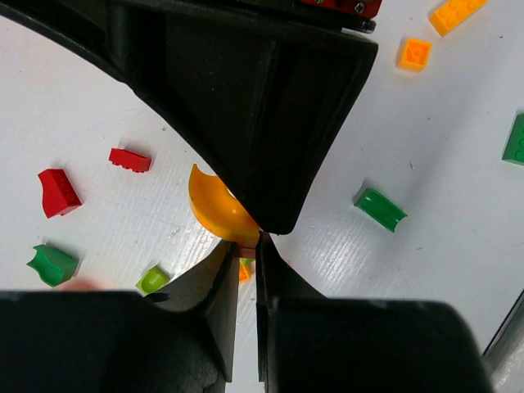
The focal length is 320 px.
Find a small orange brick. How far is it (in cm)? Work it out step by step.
Location: (413, 59)
Edge pixels: (410, 69), (418, 40)
Size in pixels = √((418 − 410)² + (69 − 40)²) = 30 px
Real size ≈ 1.9 cm
Depth = focal length × real size ÷ size in pixels = 320 × 1.9 ÷ 30 = 20.3 cm
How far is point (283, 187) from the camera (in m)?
0.12
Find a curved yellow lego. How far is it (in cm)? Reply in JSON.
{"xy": [217, 210], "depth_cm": 12.9}
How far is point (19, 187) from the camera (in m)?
0.25
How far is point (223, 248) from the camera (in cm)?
11.7
